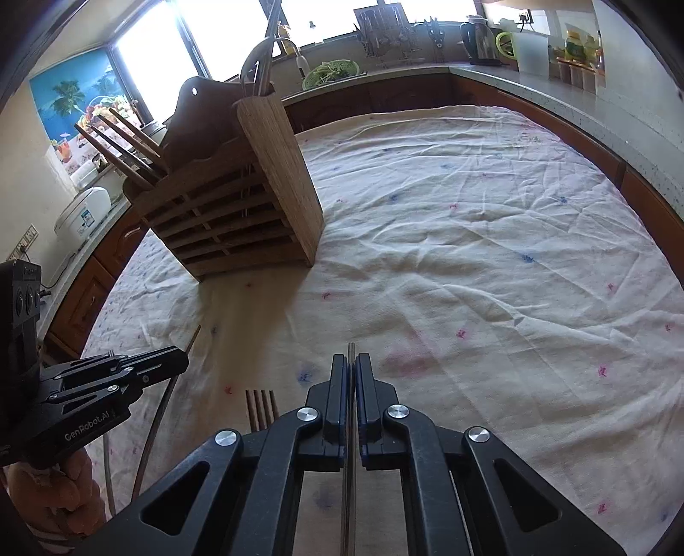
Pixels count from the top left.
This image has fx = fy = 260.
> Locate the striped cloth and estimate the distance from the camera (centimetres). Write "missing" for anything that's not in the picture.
missing
> Depth of pixel x=219, y=264 from the viewer, in centimetres?
Pixel x=219, y=264 is at a depth of 22.5 cm.
> Any table in view?
yep
